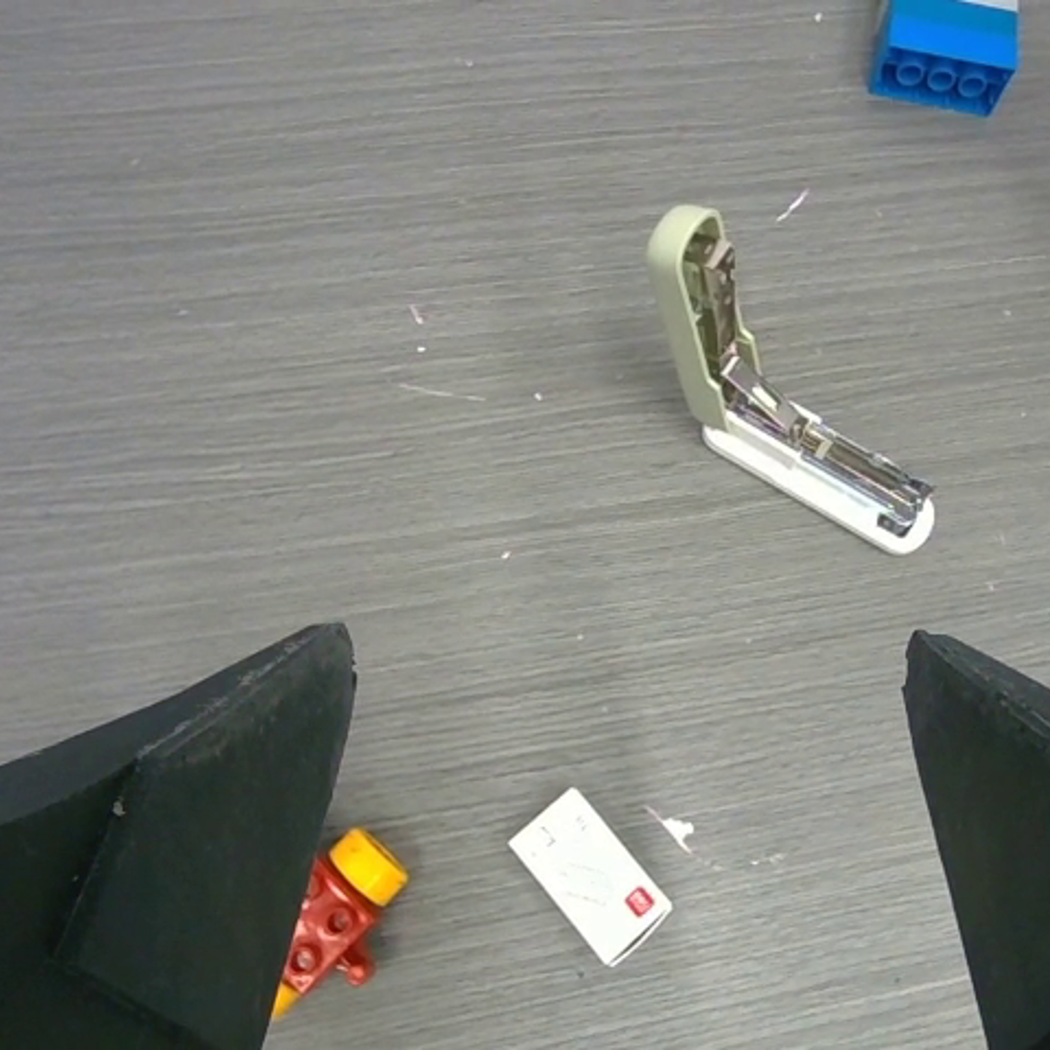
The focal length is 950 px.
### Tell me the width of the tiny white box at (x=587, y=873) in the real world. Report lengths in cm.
3.0 centimeters

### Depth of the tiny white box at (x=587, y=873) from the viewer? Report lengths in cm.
33.4 centimeters

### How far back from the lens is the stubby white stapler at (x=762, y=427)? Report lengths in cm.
38.2 centimeters

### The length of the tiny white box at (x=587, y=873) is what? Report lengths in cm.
5.5 centimeters

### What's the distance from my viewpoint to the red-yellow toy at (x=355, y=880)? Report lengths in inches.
12.6 inches

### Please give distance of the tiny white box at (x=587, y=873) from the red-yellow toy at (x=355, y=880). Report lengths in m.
0.079 meters

